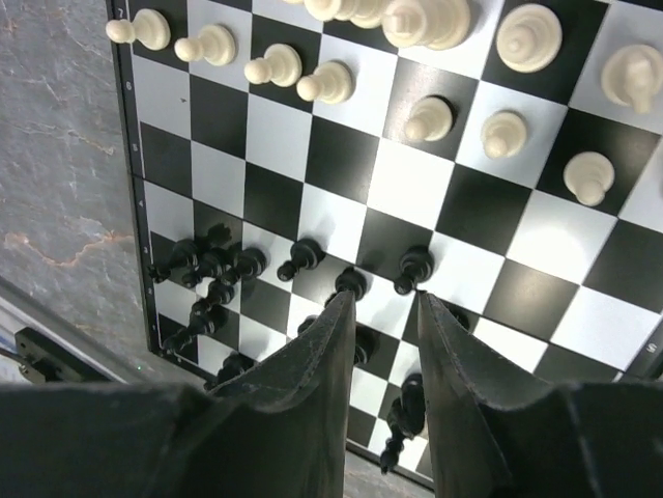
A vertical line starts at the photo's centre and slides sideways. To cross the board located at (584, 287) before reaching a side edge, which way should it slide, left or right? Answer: right
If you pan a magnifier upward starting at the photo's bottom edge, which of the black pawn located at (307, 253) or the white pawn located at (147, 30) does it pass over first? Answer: the black pawn
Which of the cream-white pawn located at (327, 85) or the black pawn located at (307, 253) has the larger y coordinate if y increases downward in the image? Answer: the black pawn
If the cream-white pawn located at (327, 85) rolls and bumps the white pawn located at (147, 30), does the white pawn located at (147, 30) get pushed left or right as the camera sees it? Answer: left
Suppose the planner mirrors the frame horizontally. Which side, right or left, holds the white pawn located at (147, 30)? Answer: right
